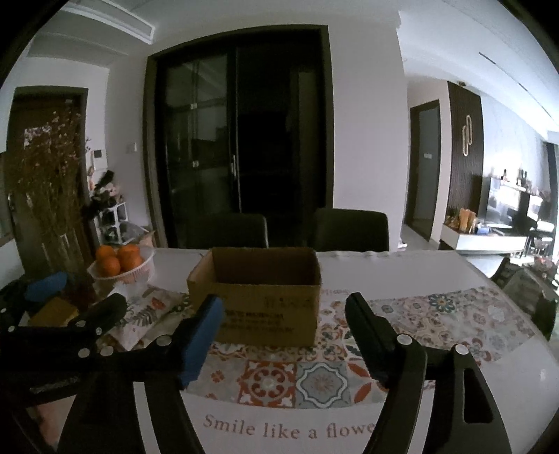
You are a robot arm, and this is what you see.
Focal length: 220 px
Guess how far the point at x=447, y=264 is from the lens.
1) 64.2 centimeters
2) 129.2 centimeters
1
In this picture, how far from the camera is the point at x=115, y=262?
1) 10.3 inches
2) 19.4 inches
2
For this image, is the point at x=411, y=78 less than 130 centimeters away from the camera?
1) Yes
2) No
2
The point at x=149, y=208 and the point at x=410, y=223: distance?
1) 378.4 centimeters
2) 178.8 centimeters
1
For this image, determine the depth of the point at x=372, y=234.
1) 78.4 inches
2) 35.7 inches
2
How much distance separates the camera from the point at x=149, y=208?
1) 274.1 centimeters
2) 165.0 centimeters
2
